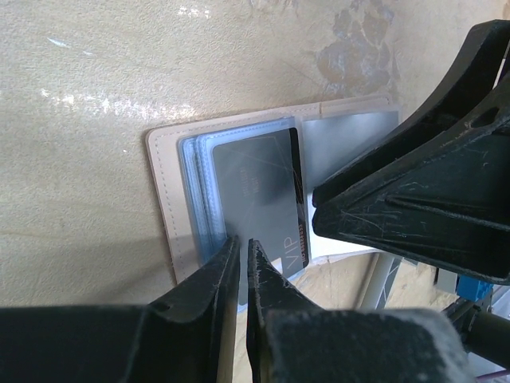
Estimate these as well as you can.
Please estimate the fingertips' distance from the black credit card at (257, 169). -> Roughly 3.8cm.
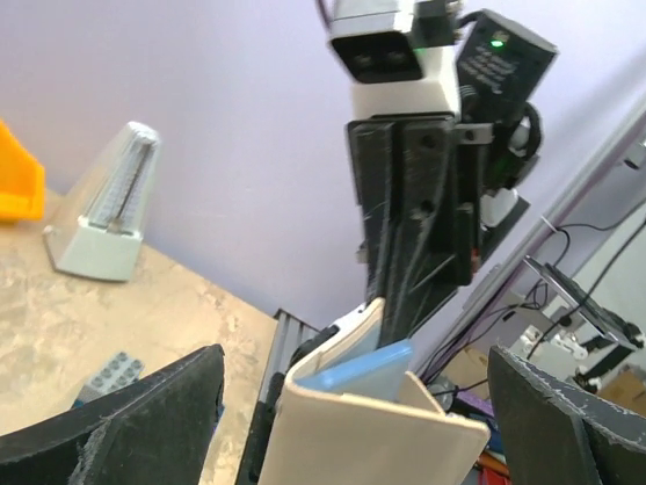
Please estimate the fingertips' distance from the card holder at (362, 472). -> Roughly 5.3cm.
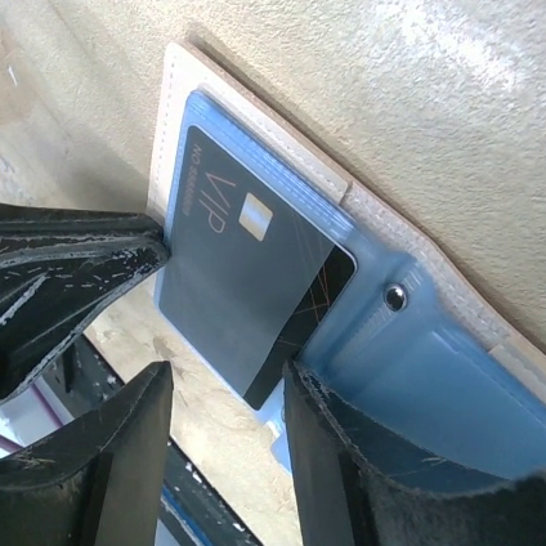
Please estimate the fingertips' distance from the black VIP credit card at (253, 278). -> Roughly 3.0cm.
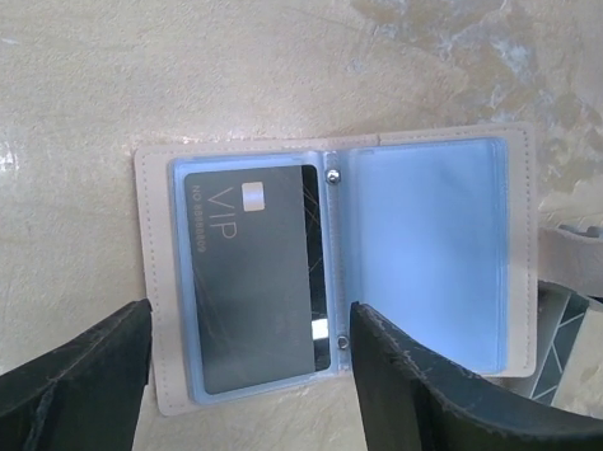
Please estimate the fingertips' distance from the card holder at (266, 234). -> Roughly 5.1cm.
